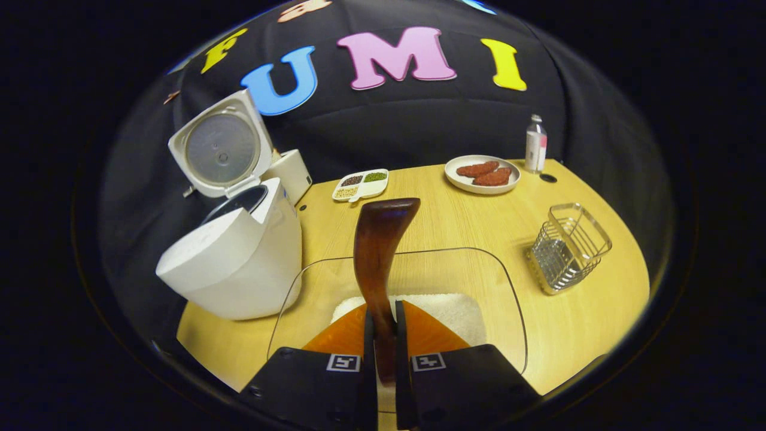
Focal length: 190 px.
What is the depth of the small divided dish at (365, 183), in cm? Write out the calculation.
Actual size: about 17.1 cm
Edges: (332, 193), (387, 179)
Size in the image = sqrt((387 - 332)^2 + (193 - 179)^2) = 57 px
Distance = focal length * actual size / size in the image = 190 * 17.1 / 57 = 57.0 cm
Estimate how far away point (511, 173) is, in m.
0.42
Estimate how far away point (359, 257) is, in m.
0.09
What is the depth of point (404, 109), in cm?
54.4
